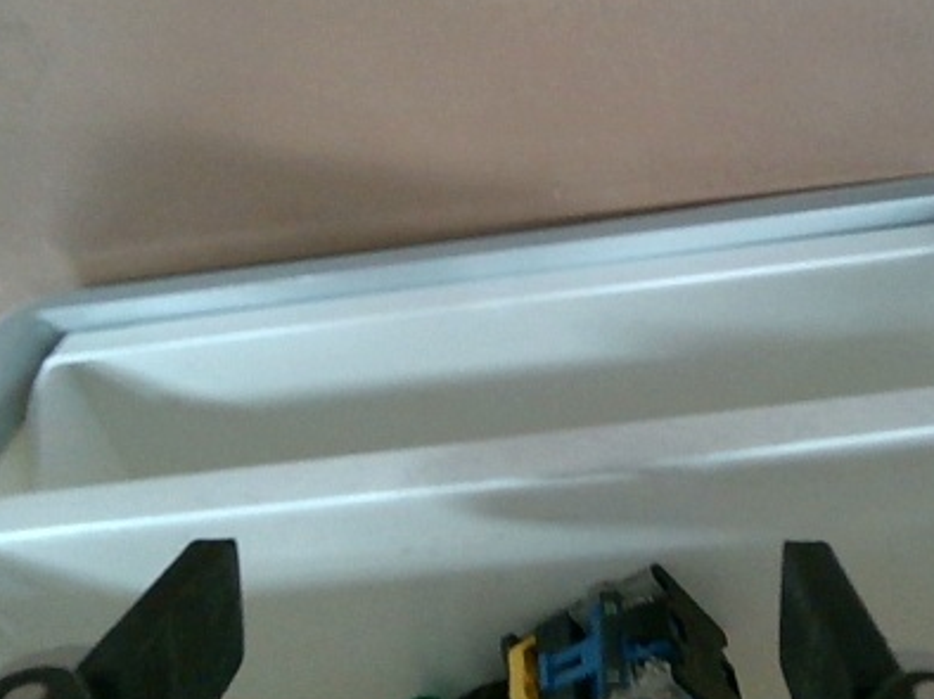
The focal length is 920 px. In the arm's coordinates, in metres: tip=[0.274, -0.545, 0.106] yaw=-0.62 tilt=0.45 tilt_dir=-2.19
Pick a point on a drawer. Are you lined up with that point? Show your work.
Drawer: pixel (517, 475)
Spot straight below the gripper: (516, 500)
Gap right in the image: about 0.000 m
Gap up in the image: about 0.006 m
Image right, in the arm's axes = (cos(yaw), sin(yaw)) = (cos(-0.62), sin(-0.62)) = (0.814, -0.581)
Image up, in the arm's axes = (-sin(yaw), cos(yaw)) = (0.581, 0.814)
Move = gap right * image right + gap up * image up = 0.000 * (0.814, -0.581) + 0.006 * (0.581, 0.814) = (0.003, 0.005) m
Target = tip + move = (0.274, -0.545) + (0.003, 0.005) = (0.277, -0.540) m
Length of the move = sqrt(0.003^2 + 0.005^2) = 0.006 m
Lined up (within 0.02 m)? 0.006 < 0.02, so yes
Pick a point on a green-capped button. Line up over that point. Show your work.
Green-capped button: pixel (596, 683)
Spot straight below the gripper: (516, 500)
Gap right in the image: about 0.015 m
Gap up in the image: about -0.041 m
Image right, in the arm's axes = (cos(yaw), sin(yaw)) = (cos(-0.62), sin(-0.62)) = (0.814, -0.581)
Image up, in the arm's axes = (-sin(yaw), cos(yaw)) = (0.581, 0.814)
Move = gap right * image right + gap up * image up = 0.015 * (0.814, -0.581) + (-0.041) * (0.581, 0.814) = (-0.012, -0.042) m
Target = tip + move = (0.274, -0.545) + (-0.012, -0.042) = (0.262, -0.587) m
Length of the move = sqrt((-0.012)^2 + (-0.042)^2) = 0.044 m
Lined up before the move (within 0.02 m)? 0.044 >= 0.02, so no
